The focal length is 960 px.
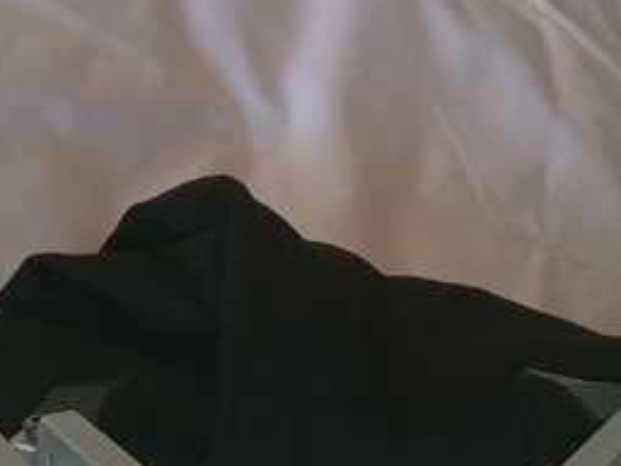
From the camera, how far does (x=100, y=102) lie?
0.315m

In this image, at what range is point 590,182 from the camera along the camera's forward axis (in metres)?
0.406

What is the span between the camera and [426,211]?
0.356 meters

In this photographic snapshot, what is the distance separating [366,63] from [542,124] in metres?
0.083

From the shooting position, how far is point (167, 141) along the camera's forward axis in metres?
0.321

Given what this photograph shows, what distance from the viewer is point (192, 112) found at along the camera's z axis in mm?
336

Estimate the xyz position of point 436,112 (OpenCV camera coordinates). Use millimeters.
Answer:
(52, -50, 395)

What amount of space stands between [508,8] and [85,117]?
268mm

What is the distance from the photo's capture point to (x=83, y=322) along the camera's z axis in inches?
9.66

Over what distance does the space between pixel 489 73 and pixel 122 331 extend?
0.241 m

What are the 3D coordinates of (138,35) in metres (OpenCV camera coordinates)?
(-0.063, -0.073, 0.347)

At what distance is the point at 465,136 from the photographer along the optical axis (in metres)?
0.393

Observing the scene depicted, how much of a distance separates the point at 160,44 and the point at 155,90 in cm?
2.6

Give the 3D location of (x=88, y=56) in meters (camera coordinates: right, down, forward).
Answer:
(-0.077, -0.061, 0.325)

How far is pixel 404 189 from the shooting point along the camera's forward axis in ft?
1.175

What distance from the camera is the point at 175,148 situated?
0.321m

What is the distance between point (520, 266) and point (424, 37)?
4.84 inches

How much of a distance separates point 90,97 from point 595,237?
208 millimetres
